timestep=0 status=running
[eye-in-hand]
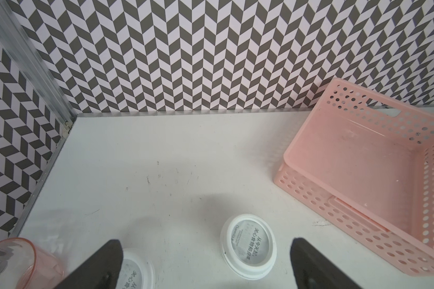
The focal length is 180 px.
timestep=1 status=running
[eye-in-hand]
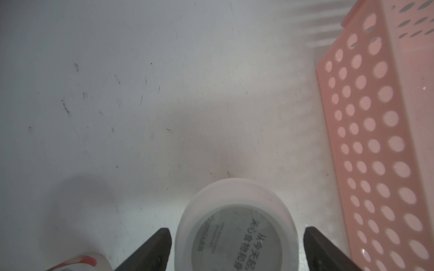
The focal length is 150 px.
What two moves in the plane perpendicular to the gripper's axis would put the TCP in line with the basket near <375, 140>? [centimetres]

Right: 10.3 cm, up: 4.2 cm

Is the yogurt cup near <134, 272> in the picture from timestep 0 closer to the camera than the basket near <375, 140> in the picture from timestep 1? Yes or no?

No

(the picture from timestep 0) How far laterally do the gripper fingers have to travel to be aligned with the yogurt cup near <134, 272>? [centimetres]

Left: 7.1 cm

